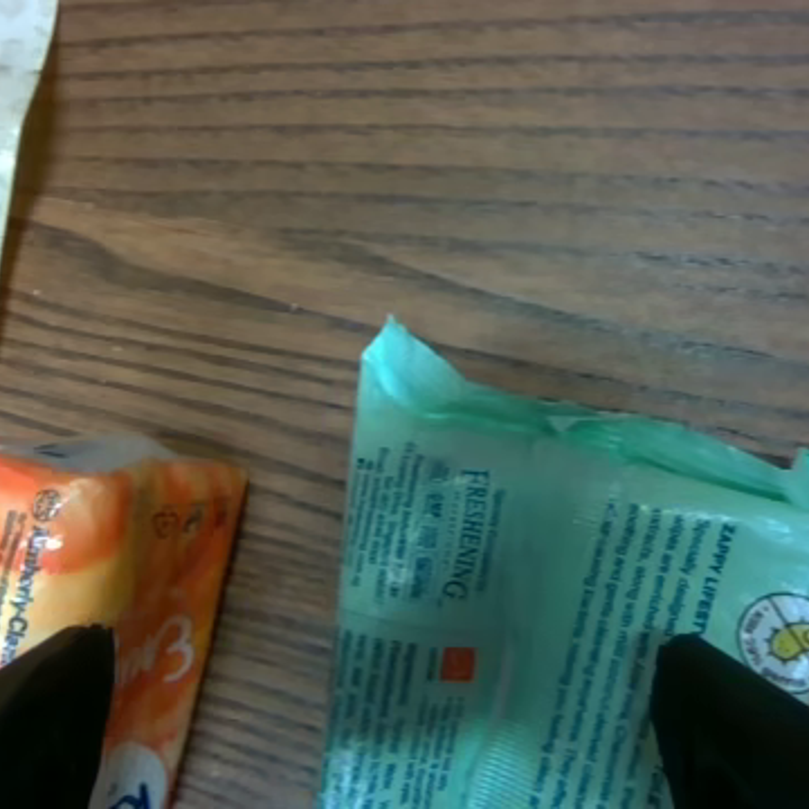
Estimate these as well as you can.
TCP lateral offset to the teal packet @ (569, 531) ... 2.6 cm right
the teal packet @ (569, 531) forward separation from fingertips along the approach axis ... 1.4 cm
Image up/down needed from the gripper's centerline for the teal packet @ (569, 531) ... up
